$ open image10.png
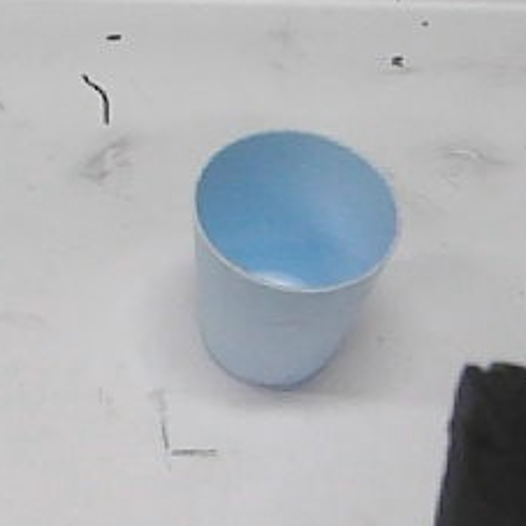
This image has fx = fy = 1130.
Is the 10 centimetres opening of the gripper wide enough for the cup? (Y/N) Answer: Y
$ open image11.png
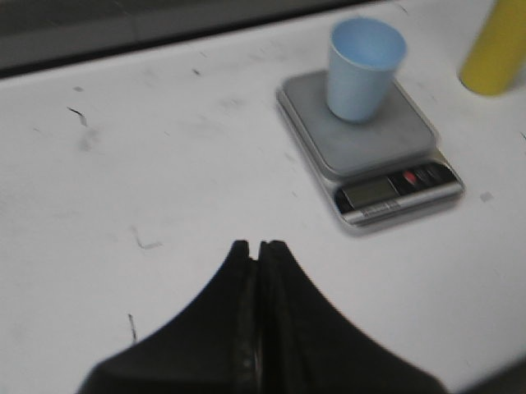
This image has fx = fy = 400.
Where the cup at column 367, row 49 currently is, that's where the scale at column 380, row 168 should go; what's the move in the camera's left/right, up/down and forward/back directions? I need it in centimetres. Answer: 1.4 centimetres to the left, then 12.7 centimetres up, then 0.0 centimetres forward
